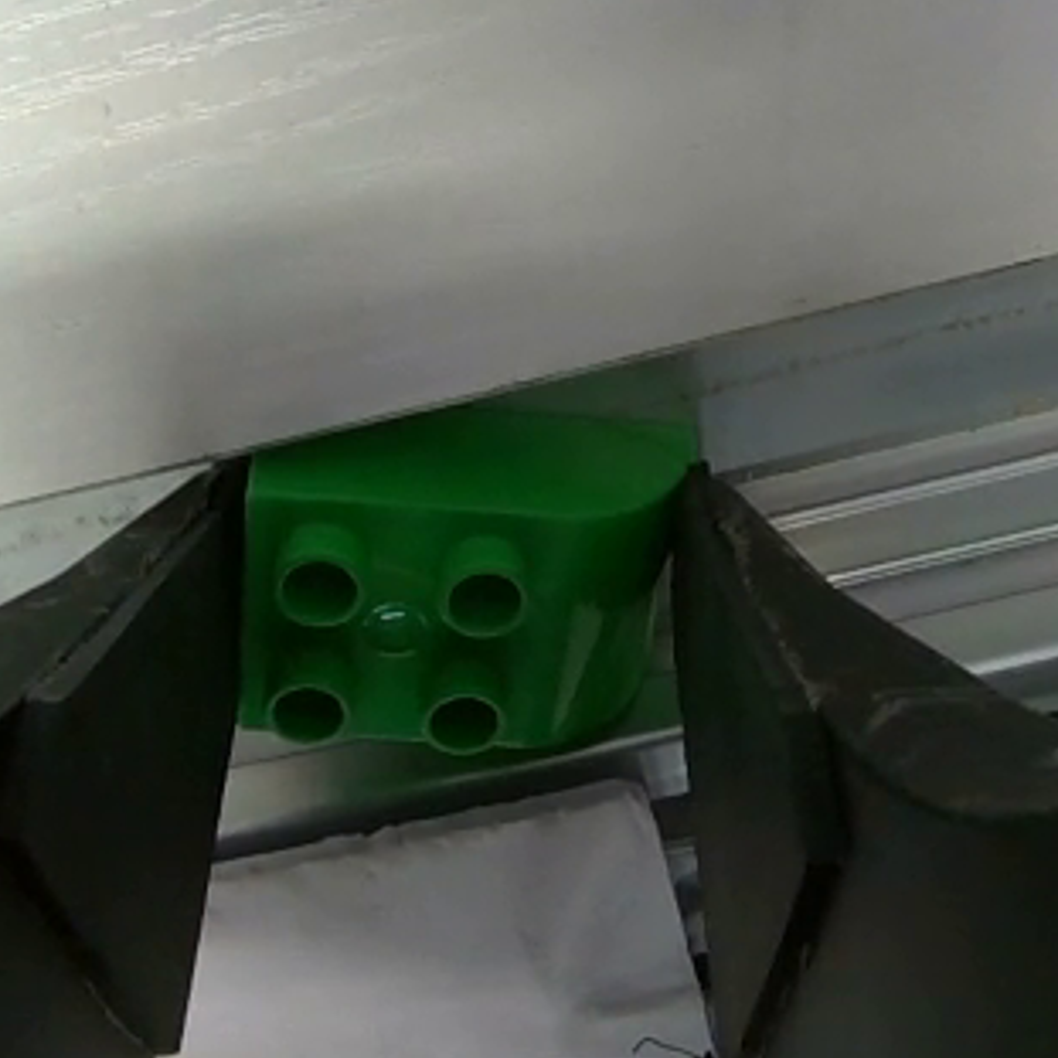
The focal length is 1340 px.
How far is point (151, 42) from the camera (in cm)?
10.8
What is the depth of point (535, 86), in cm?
11.2
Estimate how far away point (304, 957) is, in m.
0.16
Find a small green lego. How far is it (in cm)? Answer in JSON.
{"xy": [454, 566], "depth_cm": 12.2}
